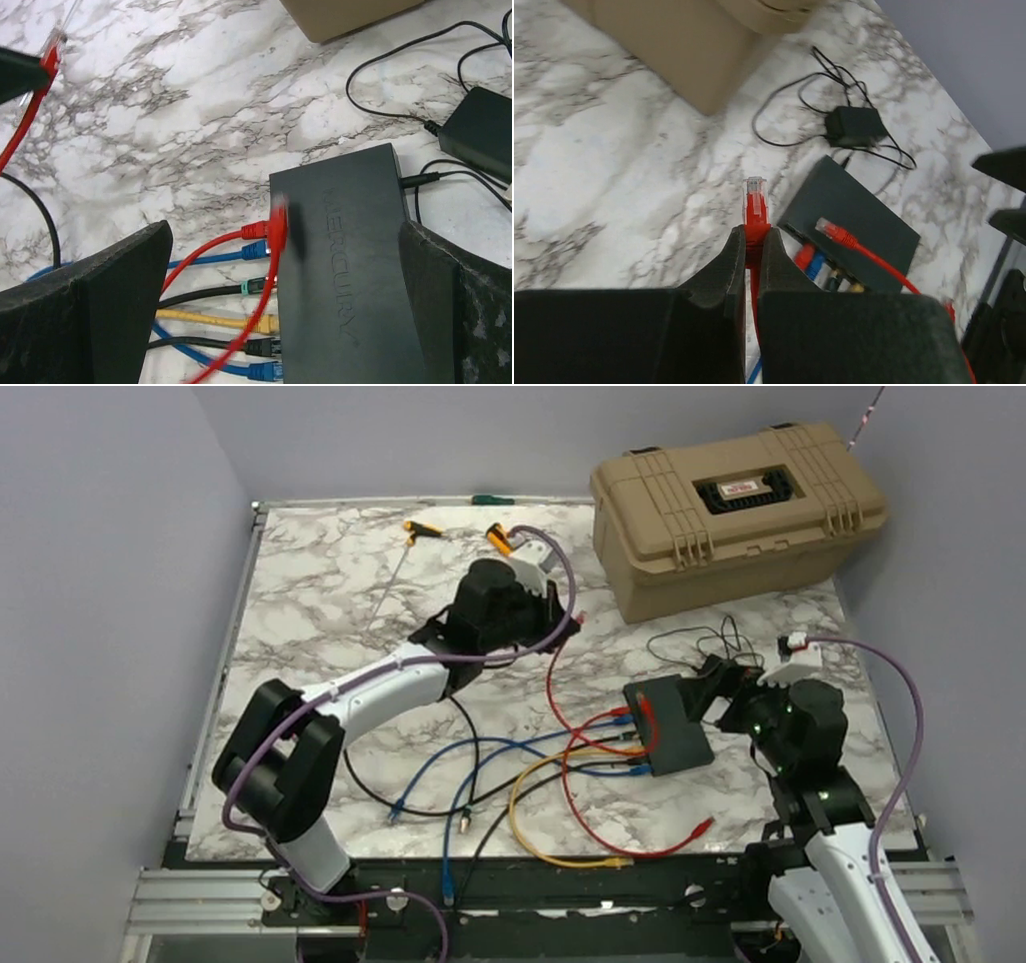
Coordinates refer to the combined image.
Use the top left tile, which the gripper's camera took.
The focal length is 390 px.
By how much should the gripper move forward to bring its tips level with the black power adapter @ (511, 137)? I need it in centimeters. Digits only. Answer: 9.6
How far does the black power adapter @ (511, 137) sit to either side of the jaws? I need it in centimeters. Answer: right: 14.0
